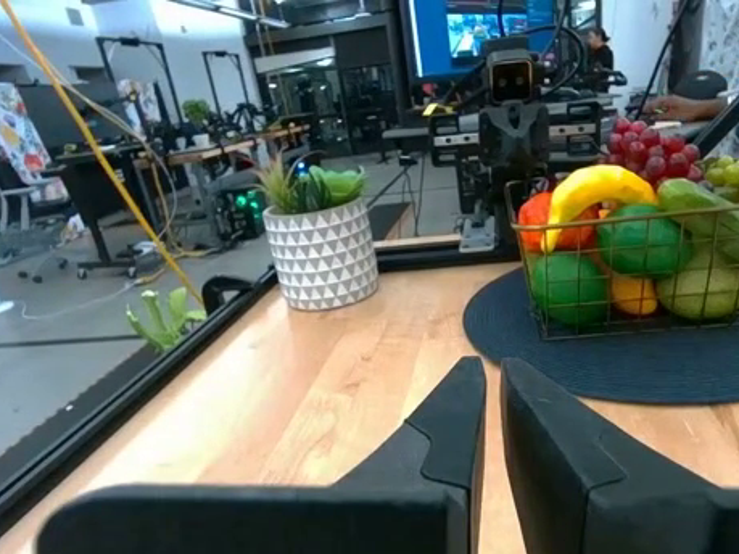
A crop window starts centred on the image; to move it farther from the green fruit seen at [567, 279], should it slide right or left?
=> left
Would panning the wrist camera slightly left bring the green fruit seen at [567, 279] nearer the image centre?
=> no
